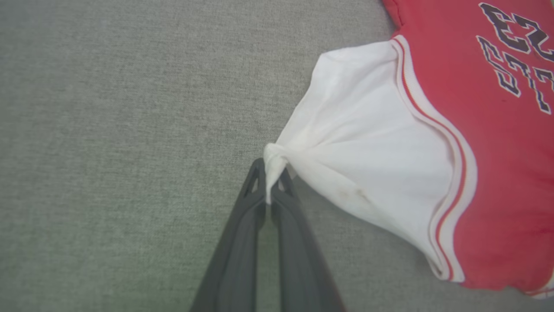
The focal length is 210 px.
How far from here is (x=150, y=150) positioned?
116 mm

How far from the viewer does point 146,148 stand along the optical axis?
116 mm

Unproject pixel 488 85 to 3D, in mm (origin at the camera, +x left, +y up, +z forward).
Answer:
(-168, 50, 158)

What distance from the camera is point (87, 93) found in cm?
12.4

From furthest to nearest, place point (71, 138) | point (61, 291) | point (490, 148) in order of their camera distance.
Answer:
point (490, 148), point (71, 138), point (61, 291)

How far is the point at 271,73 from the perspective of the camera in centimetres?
14.1

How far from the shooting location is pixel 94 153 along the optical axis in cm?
11.3

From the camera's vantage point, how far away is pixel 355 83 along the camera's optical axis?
5.50 inches

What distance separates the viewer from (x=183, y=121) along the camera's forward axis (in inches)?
4.85

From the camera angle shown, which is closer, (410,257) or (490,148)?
(410,257)

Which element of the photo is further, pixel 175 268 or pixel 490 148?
pixel 490 148

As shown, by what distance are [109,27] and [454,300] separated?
11.11 inches

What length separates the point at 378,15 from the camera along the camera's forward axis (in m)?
0.180

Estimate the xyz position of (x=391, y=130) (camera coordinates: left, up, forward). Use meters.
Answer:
(-0.074, 0.012, 0.134)

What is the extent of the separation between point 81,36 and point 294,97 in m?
0.155

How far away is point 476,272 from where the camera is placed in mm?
116

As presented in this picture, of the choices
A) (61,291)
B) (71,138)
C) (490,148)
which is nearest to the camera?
(61,291)

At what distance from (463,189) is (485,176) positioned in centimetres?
2.1

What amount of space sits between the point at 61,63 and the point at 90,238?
0.115 metres

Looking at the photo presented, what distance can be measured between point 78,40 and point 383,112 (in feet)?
0.698

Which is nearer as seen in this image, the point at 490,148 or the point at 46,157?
the point at 46,157

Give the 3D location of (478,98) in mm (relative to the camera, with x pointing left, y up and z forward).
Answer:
(-152, 38, 151)

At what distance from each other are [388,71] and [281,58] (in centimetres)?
7.7
